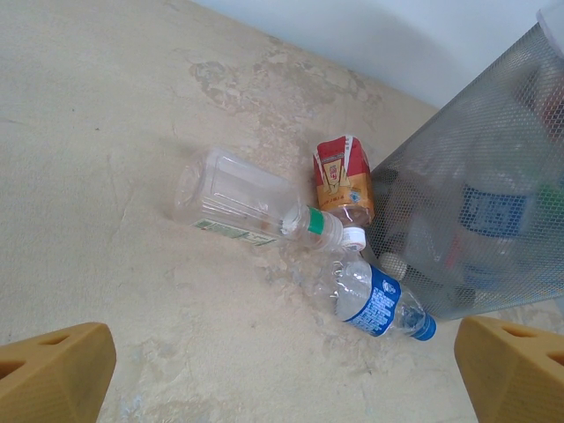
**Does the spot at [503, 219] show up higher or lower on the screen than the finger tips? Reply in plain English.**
In the 2D image, the spot at [503, 219] appears higher than the finger tips.

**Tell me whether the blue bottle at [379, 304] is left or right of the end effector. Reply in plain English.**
The blue bottle at [379, 304] lies to the gripper's right.

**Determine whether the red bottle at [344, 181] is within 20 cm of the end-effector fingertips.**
no

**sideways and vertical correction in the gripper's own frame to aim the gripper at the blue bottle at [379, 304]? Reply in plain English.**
In the gripper's frame, pointing the fingers straight at the blue bottle at [379, 304] calls for a shift of 9.1 cm right and 14.6 cm down.

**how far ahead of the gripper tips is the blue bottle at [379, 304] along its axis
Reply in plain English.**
In the pointing direction, the distance still to close between the jaws and the blue bottle at [379, 304] is 17.8 cm.

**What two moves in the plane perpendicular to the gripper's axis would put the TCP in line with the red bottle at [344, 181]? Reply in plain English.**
The alignment correction needed for the red bottle at [344, 181] in the tool frame is 6.7 cm right and 6.2 cm down.

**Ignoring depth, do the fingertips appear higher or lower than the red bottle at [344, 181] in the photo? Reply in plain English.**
The fingertips are lower in the photo.

